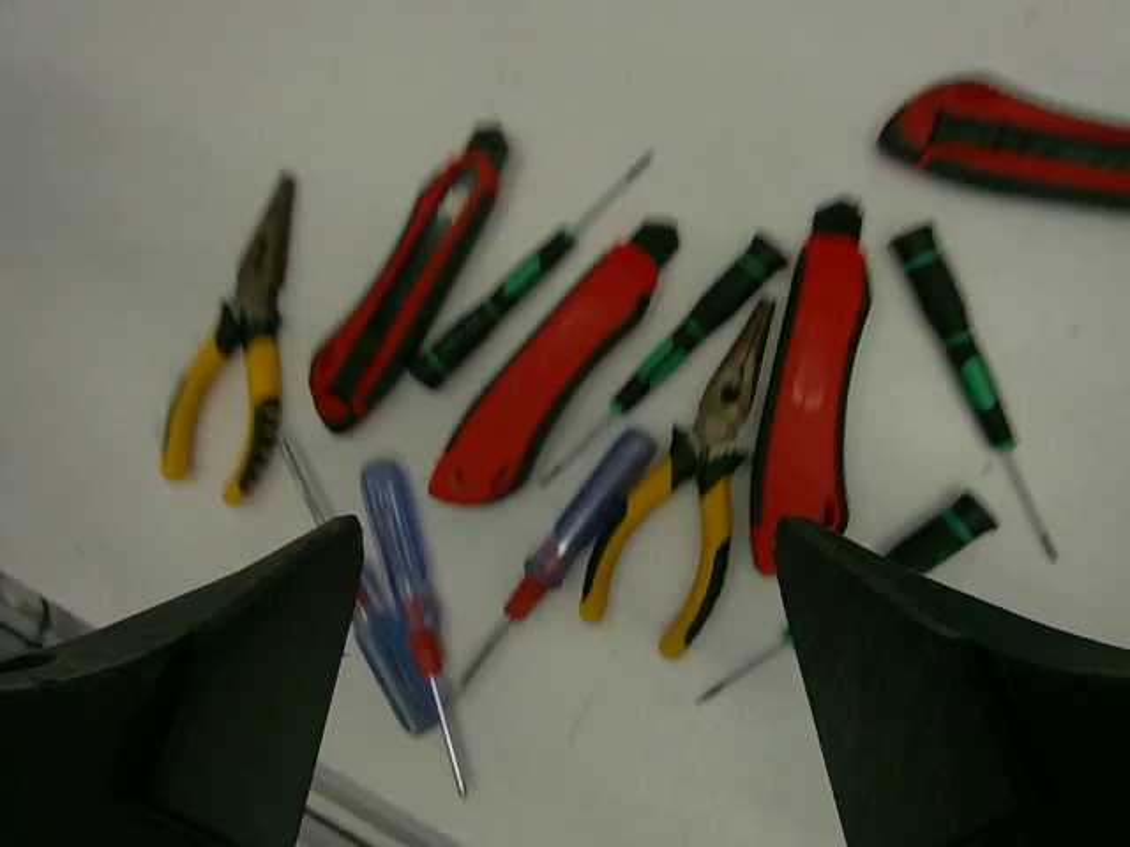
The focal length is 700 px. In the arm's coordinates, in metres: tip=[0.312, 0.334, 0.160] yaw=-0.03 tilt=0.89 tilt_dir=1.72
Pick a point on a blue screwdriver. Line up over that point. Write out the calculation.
Blue screwdriver: at (583, 512)
Spot straight below the gripper: (644, 492)
Error right in the image ≈ -0.027 m
Error up in the image ≈ -0.009 m
Image right, in the arm's axes = (cos(yaw), sin(yaw)) = (cos(-0.03), sin(-0.03)) = (1.000, -0.030)
Image up, in the arm's axes = (-sin(yaw), cos(yaw)) = (0.030, 1.000)
Move = error right × image right + error up × image up = -0.027 × (1.000, -0.030) + (-0.009) × (0.030, 1.000) = (-0.027, -0.008) m
Goal = tip + move = (0.312, 0.334) + (-0.027, -0.008) = (0.285, 0.326) m
Distance to move = √((-0.027)² + (-0.008)²) = 0.028 m
Lined up to begin with (within 0.02 m)? 0.028 ≥ 0.02, so no
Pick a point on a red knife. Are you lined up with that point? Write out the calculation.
Red knife: at (811, 397)
Spot straight below the gripper: (644, 492)
Error right in the image ≈ 0.069 m
Error up in the image ≈ 0.039 m
Image right, in the arm's axes = (cos(yaw), sin(yaw)) = (cos(-0.03), sin(-0.03)) = (1.000, -0.030)
Image up, in the arm's axes = (-sin(yaw), cos(yaw)) = (0.030, 1.000)
Move = error right × image right + error up × image up = 0.069 × (1.000, -0.030) + 0.039 × (0.030, 1.000) = (0.070, 0.037) m
Goal = tip + move = (0.312, 0.334) + (0.070, 0.037) = (0.382, 0.371) m
Distance to move = √(0.070² + 0.037²) = 0.079 m
Lined up (within 0.02 m)? 0.079 ≥ 0.02, so no
